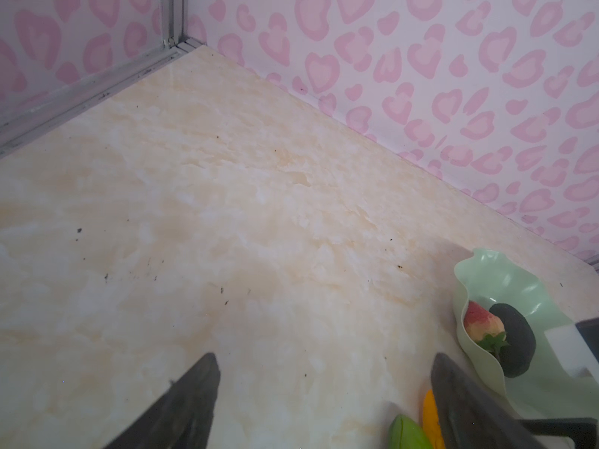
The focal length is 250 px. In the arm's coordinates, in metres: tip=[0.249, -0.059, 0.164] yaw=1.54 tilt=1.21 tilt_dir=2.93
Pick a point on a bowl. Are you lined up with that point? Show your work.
Bowl: at (517, 280)
Going straight down, the gripper lands at: (238, 414)
Gap right in the picture ~ 0.391 m
Gap up in the picture ~ 0.169 m
Picture right, in the arm's axes = (cos(yaw), sin(yaw)) = (cos(1.54), sin(1.54)) = (0.031, 1.000)
Picture up, in the arm's axes = (-sin(yaw), cos(yaw)) = (-1.000, 0.031)
Move = gap right * picture right + gap up * picture up = 0.391 * (0.031, 1.000) + 0.169 * (-1.000, 0.031) = (-0.157, 0.396) m
New position = tip + move = (0.249, -0.059) + (-0.157, 0.396) = (0.092, 0.337) m
Distance to move = sqrt((-0.157)**2 + 0.396**2) = 0.426 m
Lined up (within 0.02 m)? 0.426 >= 0.02, so no
